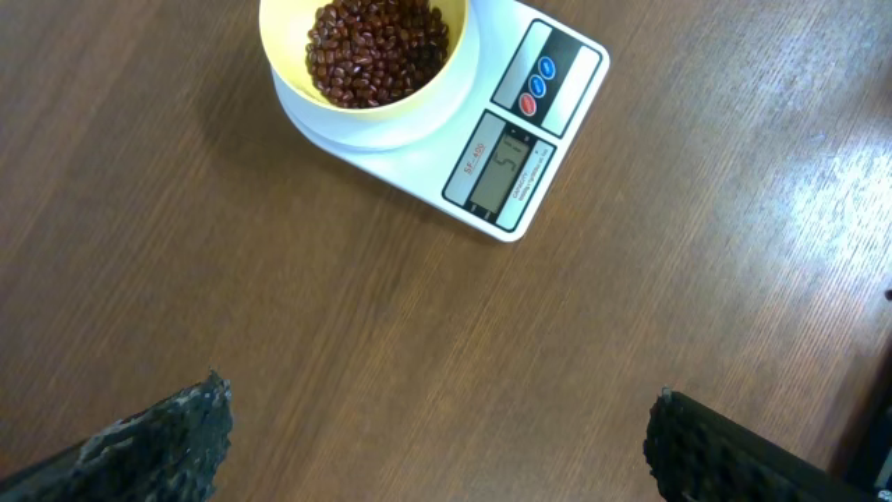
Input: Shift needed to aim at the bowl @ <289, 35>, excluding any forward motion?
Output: 9.7 cm to the left, then 7.0 cm up
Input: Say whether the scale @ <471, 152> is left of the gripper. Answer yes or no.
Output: No
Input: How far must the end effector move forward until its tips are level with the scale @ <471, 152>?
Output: About 23.4 cm
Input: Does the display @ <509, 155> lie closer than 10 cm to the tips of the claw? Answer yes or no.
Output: No
